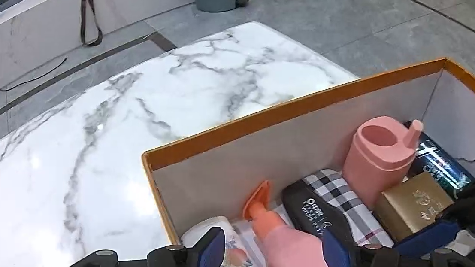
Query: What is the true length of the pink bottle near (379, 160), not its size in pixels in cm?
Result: around 7.3 cm
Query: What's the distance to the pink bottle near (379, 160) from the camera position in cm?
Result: Roughly 22.9 cm from the viewpoint.
